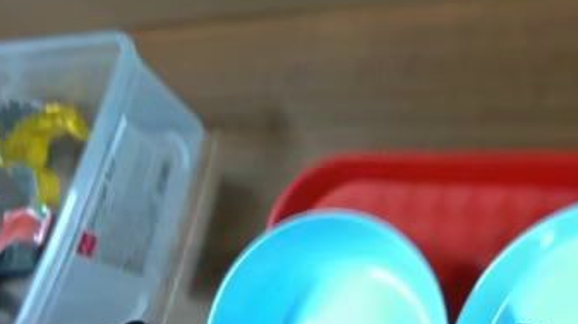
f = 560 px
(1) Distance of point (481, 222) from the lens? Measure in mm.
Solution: 289mm
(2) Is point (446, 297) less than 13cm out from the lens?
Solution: no
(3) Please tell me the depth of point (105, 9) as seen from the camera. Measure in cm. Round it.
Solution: 48cm
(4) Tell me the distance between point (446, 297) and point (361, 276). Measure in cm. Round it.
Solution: 5cm
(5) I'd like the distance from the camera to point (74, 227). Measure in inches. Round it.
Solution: 11in
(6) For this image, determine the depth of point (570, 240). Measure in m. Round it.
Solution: 0.26m
